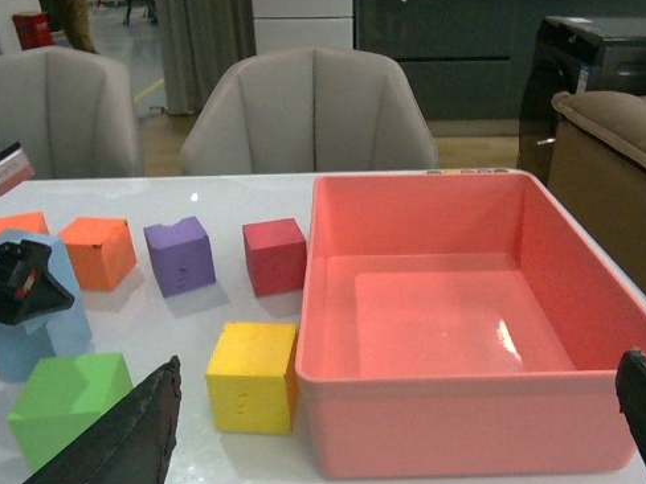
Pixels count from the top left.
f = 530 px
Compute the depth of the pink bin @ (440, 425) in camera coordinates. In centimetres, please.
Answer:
33.7
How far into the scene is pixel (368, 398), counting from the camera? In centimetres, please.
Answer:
32.3
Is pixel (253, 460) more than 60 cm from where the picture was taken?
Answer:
no
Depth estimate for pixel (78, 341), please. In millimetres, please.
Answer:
494
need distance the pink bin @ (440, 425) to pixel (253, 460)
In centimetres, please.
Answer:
14.6
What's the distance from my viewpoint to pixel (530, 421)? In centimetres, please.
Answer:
33.4
